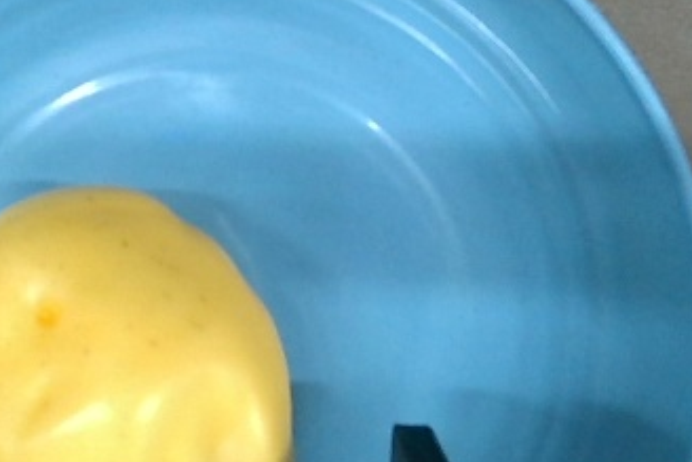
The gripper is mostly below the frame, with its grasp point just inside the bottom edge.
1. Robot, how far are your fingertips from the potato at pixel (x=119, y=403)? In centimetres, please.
about 4.7 centimetres
